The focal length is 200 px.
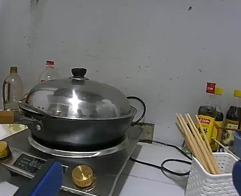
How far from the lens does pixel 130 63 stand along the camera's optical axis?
767 millimetres

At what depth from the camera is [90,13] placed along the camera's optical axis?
778mm

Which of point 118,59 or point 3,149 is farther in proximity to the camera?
point 118,59

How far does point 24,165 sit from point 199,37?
70.0 centimetres

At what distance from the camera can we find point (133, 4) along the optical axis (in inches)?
28.93

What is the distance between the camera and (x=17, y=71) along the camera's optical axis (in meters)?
0.826

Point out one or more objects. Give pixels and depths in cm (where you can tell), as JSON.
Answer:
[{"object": "lidded wok", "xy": [80, 114], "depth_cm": 43.3}, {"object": "induction cooker", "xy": [70, 167]}, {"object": "white perforated holder", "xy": [210, 189], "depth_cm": 31.2}]

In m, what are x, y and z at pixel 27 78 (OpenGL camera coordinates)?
(-0.443, 0.092, -0.882)

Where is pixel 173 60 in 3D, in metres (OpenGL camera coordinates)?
(0.198, 0.141, -0.728)

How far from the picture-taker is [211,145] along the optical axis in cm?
65.7

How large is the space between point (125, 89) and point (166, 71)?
17.0 centimetres

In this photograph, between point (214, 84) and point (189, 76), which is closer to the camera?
point (214, 84)

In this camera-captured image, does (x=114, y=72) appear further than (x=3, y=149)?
Yes

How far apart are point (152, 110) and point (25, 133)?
0.467 meters

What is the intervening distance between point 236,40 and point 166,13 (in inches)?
11.57

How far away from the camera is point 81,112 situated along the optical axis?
43.6 cm

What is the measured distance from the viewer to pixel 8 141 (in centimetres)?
46.9

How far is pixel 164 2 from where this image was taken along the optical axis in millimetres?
707
